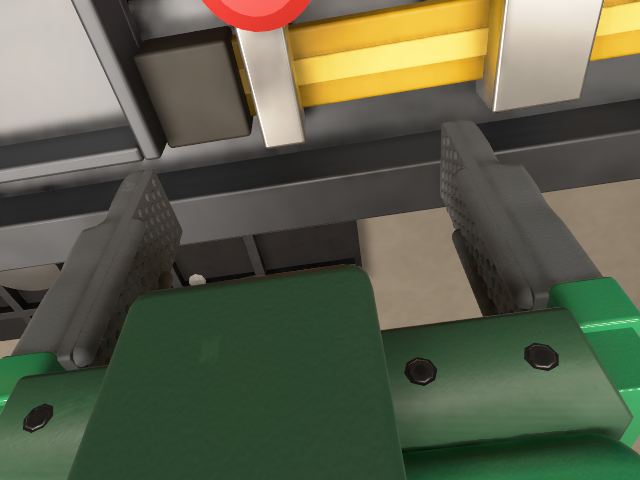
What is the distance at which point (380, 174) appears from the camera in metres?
0.218

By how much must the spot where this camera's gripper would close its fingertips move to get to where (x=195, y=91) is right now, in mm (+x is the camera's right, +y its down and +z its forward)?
(-48, -44, 39)

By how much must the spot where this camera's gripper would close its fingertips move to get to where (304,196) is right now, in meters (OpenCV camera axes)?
(-0.002, -0.001, 0.068)

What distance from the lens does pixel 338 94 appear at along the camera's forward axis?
0.212 metres

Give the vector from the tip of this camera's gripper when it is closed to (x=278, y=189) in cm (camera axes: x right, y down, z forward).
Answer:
(-1.4, -0.4, 6.4)

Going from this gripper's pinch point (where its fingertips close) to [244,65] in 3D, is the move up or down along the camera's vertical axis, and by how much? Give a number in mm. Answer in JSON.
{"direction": "up", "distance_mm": 51}

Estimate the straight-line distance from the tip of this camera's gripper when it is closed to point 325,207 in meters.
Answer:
0.074

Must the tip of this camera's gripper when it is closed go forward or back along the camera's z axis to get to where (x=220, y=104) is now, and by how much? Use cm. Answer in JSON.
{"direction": "forward", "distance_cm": 4.3}

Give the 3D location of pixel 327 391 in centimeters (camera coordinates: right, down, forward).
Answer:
(0.1, 1.5, 4.4)

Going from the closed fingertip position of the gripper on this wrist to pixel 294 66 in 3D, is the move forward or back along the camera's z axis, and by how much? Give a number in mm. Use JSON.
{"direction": "forward", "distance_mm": 42}

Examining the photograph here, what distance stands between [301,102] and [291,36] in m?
0.030

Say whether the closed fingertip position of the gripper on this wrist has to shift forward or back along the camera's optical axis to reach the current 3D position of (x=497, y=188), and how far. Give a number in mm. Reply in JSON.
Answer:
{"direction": "back", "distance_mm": 44}

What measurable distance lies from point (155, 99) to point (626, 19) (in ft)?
0.676

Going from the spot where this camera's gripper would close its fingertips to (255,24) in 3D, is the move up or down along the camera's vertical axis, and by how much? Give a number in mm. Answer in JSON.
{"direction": "up", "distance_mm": 54}

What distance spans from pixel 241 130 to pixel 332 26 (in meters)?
0.060

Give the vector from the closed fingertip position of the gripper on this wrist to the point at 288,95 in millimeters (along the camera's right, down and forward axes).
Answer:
(-7, -42, 38)

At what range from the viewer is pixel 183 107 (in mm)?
200

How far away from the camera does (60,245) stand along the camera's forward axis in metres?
0.238

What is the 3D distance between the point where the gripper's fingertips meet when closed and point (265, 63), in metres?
0.061

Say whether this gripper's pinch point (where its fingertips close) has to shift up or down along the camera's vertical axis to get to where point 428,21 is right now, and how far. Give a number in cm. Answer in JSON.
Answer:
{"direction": "up", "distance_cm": 7.3}
